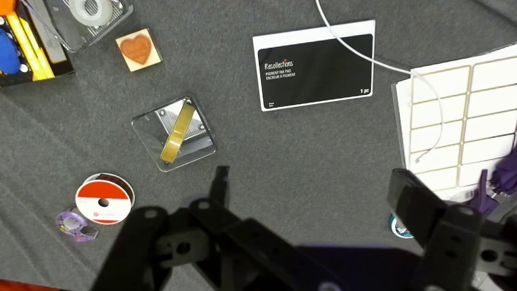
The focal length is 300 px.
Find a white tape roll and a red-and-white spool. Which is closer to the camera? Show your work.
White tape roll: at (97, 19), depth ≈ 43.4 cm
Red-and-white spool: at (105, 195), depth ≈ 55.4 cm
Depths: 43.4 < 55.4
Closer to the camera: white tape roll
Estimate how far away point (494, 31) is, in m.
0.493
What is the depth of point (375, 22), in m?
0.476
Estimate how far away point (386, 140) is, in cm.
56.3
